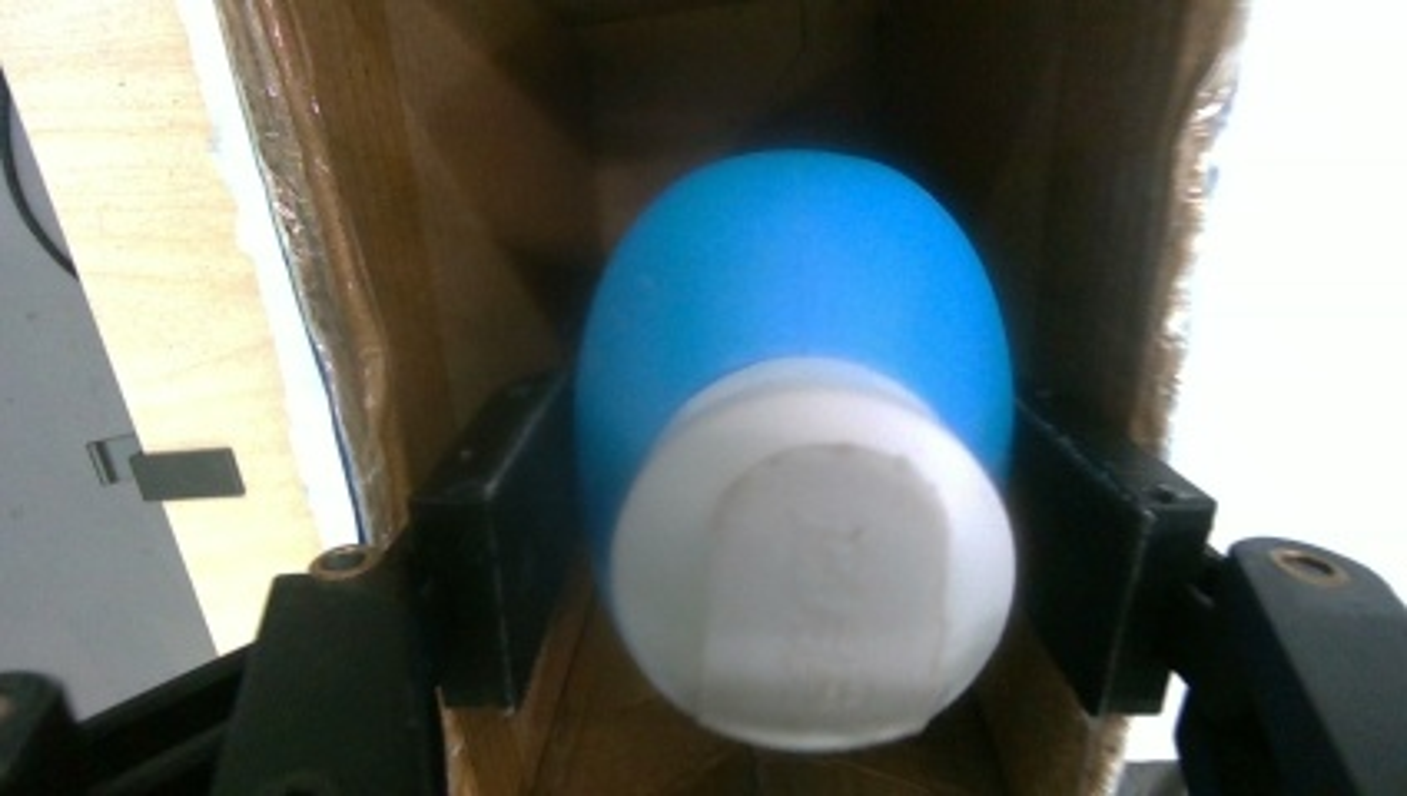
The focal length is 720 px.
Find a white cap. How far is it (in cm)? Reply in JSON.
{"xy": [814, 572], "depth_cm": 6.6}
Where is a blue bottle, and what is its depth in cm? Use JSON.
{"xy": [794, 369], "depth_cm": 7.0}
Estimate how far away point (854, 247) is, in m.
0.080
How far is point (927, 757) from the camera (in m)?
0.115
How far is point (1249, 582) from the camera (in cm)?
6.5
